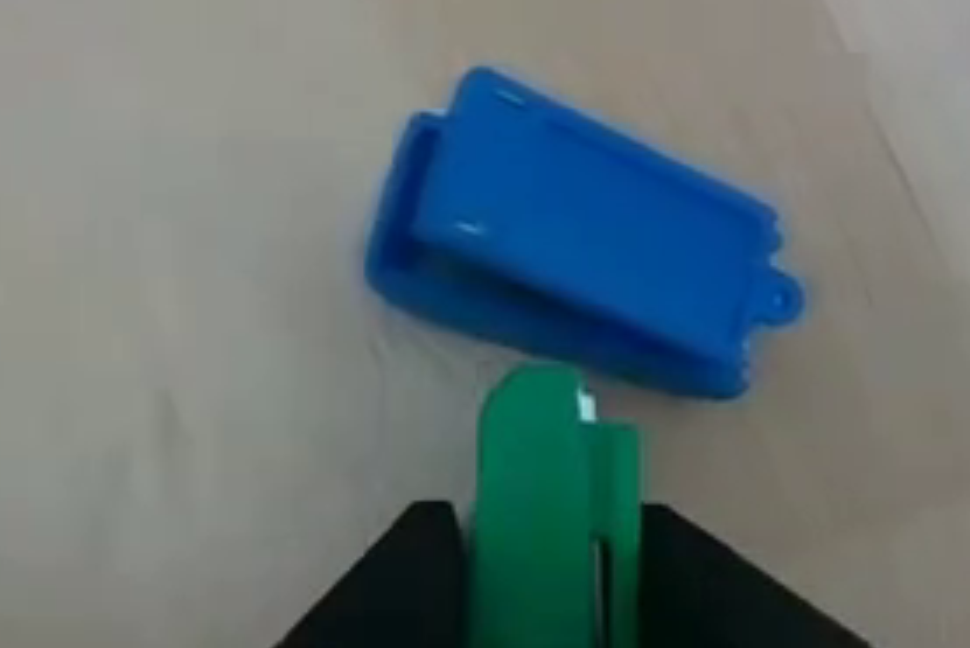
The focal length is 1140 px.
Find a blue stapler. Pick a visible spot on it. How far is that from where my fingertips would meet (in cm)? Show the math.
Where the fingertips would meet: at (535, 557), depth ≈ 11.0 cm
Blue stapler: at (572, 246), depth ≈ 9.7 cm
Forward = object depth - fingertip depth = 9.7 - 11.0 = -1.3 cm
Right of the fingertips ≈ 0.2 cm
Down from the fingertips ≈ -2.9 cm
Total distance = √(forward² + right² + down²) = √((-1.3)² + 0.2² + (-2.9)²) = 3.2 cm
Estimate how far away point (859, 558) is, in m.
0.113
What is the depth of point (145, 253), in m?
0.120
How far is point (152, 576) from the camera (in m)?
0.113
